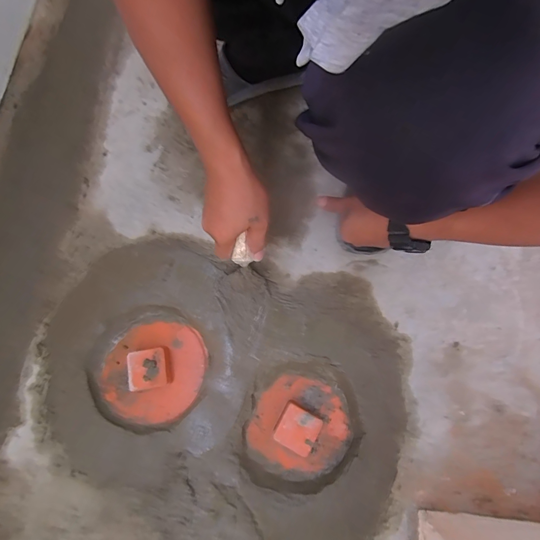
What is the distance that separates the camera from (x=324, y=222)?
0.564 meters

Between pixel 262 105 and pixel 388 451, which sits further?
pixel 262 105

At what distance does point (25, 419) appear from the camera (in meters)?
0.494

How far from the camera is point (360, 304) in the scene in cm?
52.7

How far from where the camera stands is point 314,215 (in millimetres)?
565

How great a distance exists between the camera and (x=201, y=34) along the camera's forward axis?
323mm

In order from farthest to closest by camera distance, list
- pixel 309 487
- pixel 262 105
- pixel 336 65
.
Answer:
pixel 262 105 → pixel 309 487 → pixel 336 65

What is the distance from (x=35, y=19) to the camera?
665 mm

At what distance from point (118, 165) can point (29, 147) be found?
0.170m

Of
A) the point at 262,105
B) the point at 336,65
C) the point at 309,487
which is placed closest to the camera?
the point at 336,65

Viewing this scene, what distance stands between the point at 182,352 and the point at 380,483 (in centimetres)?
34.6

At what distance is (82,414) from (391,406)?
460 mm

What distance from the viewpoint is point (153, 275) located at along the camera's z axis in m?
0.539

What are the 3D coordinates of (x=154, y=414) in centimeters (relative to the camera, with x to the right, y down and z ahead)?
(-17.4, 21.8, 50.4)

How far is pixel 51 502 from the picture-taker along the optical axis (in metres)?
0.471

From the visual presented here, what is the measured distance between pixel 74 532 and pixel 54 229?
453 mm

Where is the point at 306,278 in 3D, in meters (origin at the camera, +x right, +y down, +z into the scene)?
(0.059, 0.013, 0.539)

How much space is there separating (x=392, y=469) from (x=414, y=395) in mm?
109

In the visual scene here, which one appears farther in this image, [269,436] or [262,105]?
[262,105]

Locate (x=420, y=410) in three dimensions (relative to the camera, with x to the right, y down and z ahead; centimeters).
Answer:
(22.2, 20.8, 49.5)

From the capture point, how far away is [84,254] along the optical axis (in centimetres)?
55.3

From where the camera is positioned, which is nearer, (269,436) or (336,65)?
(336,65)

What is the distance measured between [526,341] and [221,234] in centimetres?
49.8
